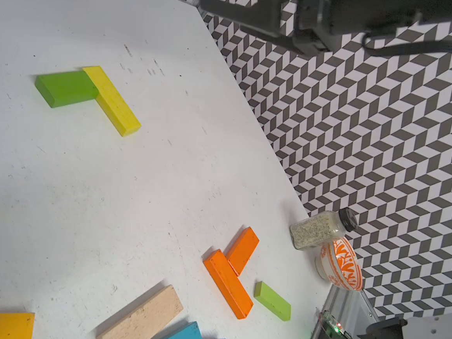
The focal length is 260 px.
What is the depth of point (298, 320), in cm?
44.9
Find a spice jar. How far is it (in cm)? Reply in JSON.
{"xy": [325, 227], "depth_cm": 48.6}
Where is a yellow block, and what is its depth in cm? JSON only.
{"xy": [8, 329], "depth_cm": 18.8}
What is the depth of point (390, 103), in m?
0.535
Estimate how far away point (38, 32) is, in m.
0.322
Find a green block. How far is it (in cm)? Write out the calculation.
Location: (65, 87)
Edge pixels: (40, 92), (94, 85)
Span in pixels = √((94 − 40)² + (92 − 85)²) = 54 px
True span ≈ 6.3 cm
Depth = focal length × true span ÷ span in pixels = 260 × 6.3 ÷ 54 = 30.3 cm
